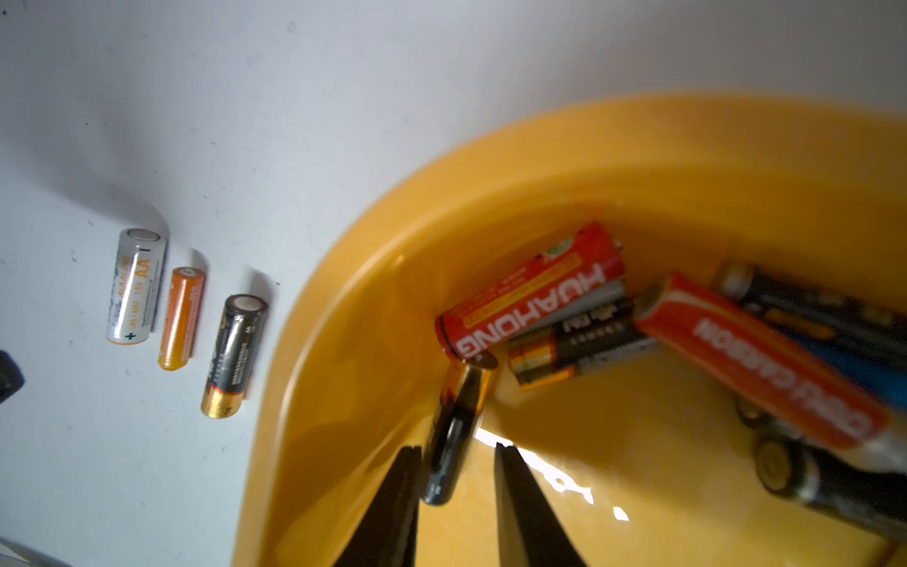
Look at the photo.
Question: What is the real-world size of the black-and-gold battery located at (x=243, y=308) at its longest?
A. 50 millimeters B. 101 millimeters
Answer: A

Question: Estimate how far from the lens the orange battery located at (x=187, y=280) is.
A. 127 millimeters B. 190 millimeters C. 57 millimeters D. 85 millimeters
Answer: A

